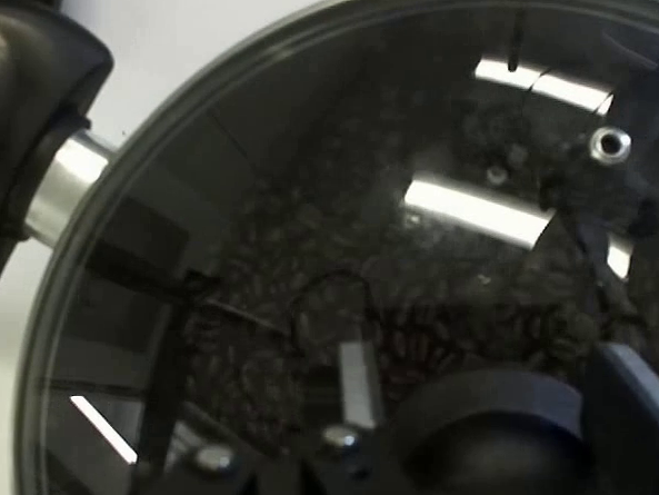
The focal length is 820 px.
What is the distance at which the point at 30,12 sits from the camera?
22.5cm

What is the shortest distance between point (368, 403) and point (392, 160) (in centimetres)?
9.6

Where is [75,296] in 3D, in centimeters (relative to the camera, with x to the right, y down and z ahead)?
(-6.8, 1.3, 21.8)

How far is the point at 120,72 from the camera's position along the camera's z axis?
1.071ft

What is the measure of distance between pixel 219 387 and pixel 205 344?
12mm

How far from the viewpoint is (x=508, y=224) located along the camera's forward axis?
0.215 metres

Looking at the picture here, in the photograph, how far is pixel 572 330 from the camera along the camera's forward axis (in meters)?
0.210

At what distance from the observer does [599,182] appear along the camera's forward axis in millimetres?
216

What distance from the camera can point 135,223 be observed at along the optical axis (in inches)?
8.68

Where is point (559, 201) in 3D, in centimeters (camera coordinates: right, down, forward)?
(6.0, -1.2, 21.6)

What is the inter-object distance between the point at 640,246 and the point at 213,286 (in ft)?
0.374

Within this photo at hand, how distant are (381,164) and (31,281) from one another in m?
0.180

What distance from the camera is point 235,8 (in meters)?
0.322

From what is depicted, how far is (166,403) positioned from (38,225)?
0.203ft

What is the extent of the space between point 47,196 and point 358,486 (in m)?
0.150

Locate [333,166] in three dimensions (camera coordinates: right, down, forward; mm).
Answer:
(1, -22, 221)

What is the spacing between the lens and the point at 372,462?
118 millimetres

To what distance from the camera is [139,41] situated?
0.326 m
